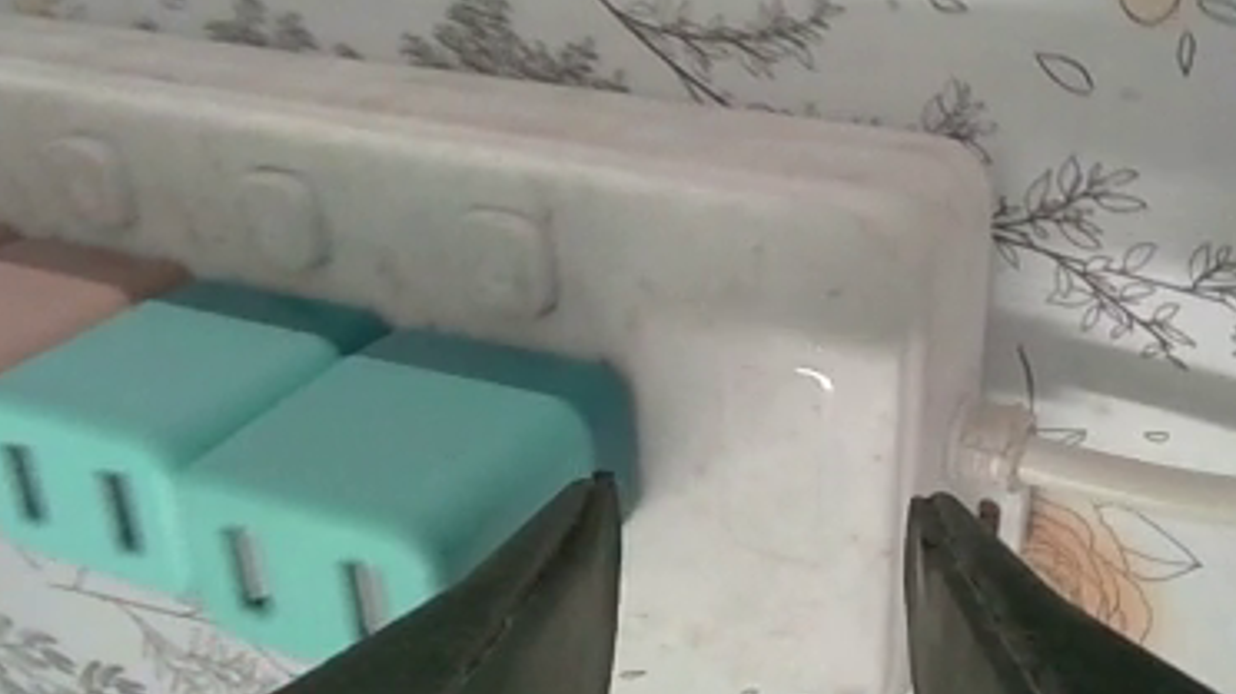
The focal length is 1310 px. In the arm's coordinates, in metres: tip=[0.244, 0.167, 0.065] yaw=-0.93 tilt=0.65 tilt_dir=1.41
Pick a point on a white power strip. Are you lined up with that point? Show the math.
White power strip: at (779, 270)
Spot straight below the gripper: (840, 436)
Offset right in the picture ≈ -0.009 m
Offset up in the picture ≈ 0.021 m
Picture right, in the arm's axes = (cos(yaw), sin(yaw)) = (cos(-0.93), sin(-0.93)) = (0.598, -0.802)
Picture up, in the arm's axes = (-sin(yaw), cos(yaw)) = (0.802, 0.598)
Move = offset right × picture right + offset up × picture up = -0.009 × (0.598, -0.802) + 0.021 × (0.802, 0.598) = (0.011, 0.020) m
New position = tip + move = (0.244, 0.167) + (0.011, 0.020) = (0.255, 0.187) m
Length of the move = √(0.011² + 0.020²) = 0.023 m
Lined up (within 0.02 m)? 0.023 ≥ 0.02, so no
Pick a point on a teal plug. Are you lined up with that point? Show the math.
Teal plug: at (343, 509)
Spot straight below the gripper: (840, 436)
Offset right in the picture ≈ -0.042 m
Offset up in the picture ≈ 0.001 m
Picture right, in the arm's axes = (cos(yaw), sin(yaw)) = (cos(-0.93), sin(-0.93)) = (0.598, -0.802)
Picture up, in the arm's axes = (-sin(yaw), cos(yaw)) = (0.802, 0.598)
Move = offset right × picture right + offset up × picture up = -0.042 × (0.598, -0.802) + 0.001 × (0.802, 0.598) = (-0.024, 0.034) m
New position = tip + move = (0.244, 0.167) + (-0.024, 0.034) = (0.220, 0.201) m
Length of the move = √((-0.024)² + 0.034²) = 0.042 m
Lined up (within 0.02 m)? 0.042 ≥ 0.02, so no
